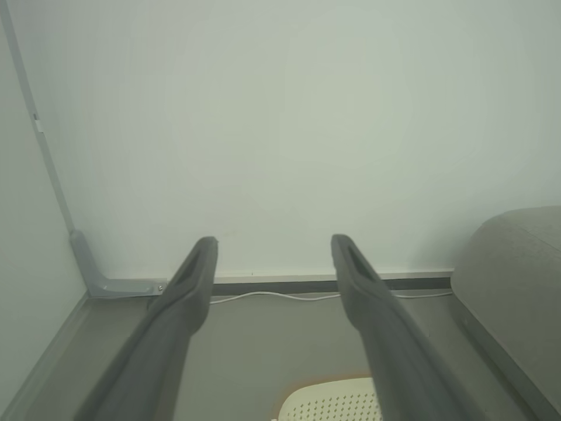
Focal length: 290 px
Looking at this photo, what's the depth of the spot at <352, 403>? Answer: around 0.471 meters
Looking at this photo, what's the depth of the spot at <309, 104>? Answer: around 0.616 meters
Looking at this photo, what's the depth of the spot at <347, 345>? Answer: around 0.681 meters
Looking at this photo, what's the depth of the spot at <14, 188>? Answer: around 0.504 meters
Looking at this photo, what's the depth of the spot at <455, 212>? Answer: around 0.769 meters
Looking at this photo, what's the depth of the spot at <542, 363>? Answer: around 0.458 meters
